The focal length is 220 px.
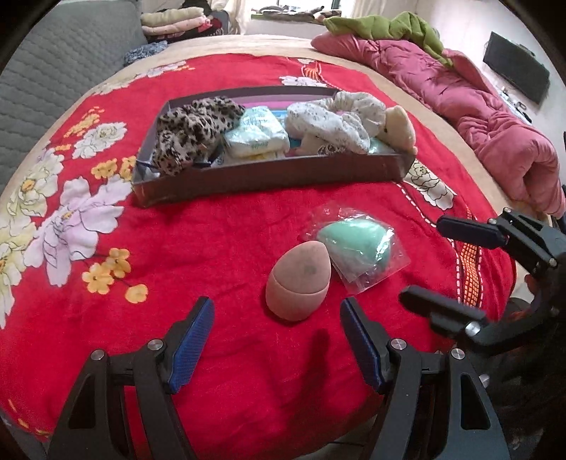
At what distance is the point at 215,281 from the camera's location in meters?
0.150

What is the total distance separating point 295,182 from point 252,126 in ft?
0.224

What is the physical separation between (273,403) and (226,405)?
0.096 feet

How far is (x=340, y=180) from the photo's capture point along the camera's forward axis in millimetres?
208

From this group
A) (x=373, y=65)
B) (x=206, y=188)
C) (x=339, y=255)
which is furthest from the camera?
(x=373, y=65)

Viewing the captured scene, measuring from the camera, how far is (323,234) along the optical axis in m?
0.166

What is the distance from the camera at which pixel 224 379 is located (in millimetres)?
115

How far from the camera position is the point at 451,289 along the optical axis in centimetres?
15.9

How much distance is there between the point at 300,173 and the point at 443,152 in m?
0.343

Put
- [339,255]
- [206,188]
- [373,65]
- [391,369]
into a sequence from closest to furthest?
[391,369] → [339,255] → [206,188] → [373,65]

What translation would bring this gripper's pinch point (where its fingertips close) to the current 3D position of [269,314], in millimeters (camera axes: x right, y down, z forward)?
(-6, 14, 11)

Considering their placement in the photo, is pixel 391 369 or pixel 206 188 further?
pixel 206 188

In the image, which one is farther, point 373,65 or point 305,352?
point 373,65

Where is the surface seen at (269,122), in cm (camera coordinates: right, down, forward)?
(-1.0, -11.8, 19.2)

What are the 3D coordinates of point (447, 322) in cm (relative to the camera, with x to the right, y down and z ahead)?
(8.6, 4.1, 8.1)

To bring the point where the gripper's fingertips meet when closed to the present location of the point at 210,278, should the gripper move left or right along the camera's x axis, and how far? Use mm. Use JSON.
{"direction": "left", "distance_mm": 49}

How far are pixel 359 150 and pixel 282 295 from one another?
0.147m

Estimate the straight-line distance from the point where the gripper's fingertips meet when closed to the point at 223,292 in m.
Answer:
0.042

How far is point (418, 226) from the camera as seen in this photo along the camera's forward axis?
198 millimetres

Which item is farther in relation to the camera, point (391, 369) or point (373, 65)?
point (373, 65)

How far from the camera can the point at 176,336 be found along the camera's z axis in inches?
3.07

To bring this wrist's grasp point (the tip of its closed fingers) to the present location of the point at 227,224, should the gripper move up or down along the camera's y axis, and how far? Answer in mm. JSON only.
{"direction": "up", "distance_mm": 50}

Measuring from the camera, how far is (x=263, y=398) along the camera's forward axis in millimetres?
112

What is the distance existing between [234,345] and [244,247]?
0.073 m

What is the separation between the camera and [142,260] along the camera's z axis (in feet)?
0.483

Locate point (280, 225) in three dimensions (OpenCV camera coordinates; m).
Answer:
(0.001, -0.014, 0.179)

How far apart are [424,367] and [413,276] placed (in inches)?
4.90
